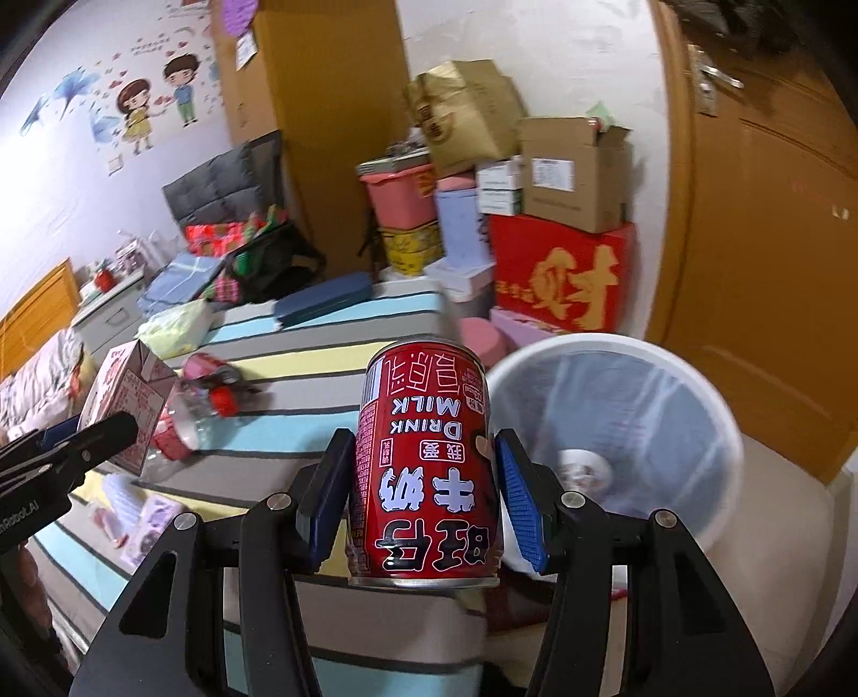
Question: If this photo were rotated 360 degrees, which side would the bin at (696, 386) be on, left or right?
Options: right | left
Answer: right

Question: Bucketing x into two bins where bin 0 is the right half, which does the part of the bin at (696, 386) fall in, column 0 or column 1?
Options: column 0 | column 1
Answer: column 0

